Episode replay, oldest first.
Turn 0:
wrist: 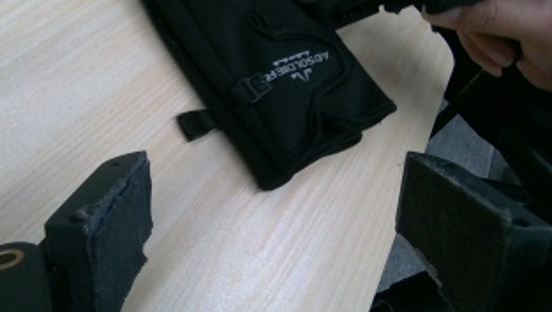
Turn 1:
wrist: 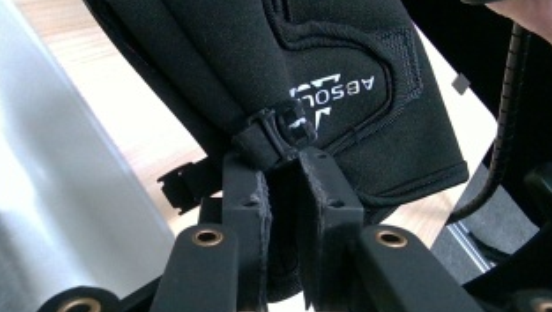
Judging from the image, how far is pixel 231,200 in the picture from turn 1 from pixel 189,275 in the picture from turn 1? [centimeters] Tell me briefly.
Around 2.3 centimeters.
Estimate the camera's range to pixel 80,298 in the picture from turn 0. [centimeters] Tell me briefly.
6.5 centimeters.
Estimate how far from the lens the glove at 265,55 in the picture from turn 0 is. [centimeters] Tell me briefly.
Roughly 20.6 centimeters.
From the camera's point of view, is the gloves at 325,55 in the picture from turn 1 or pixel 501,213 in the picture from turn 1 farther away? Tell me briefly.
Pixel 501,213 in the picture from turn 1, I'd say.
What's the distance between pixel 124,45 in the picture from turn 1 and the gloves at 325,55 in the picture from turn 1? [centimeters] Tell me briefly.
I'd say 5.8 centimeters.
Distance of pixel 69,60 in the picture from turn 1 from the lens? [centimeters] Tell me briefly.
Roughly 25.7 centimeters.
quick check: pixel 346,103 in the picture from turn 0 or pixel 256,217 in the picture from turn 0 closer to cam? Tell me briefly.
It looks like pixel 256,217 in the picture from turn 0 is nearer.
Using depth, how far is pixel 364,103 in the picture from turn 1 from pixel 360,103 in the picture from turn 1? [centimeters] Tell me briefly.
Straight line: 0.2 centimeters.
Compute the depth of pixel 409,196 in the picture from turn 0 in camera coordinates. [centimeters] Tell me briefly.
It's 9.9 centimeters away.
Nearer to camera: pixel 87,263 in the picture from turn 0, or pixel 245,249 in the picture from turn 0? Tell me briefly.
Closer: pixel 87,263 in the picture from turn 0
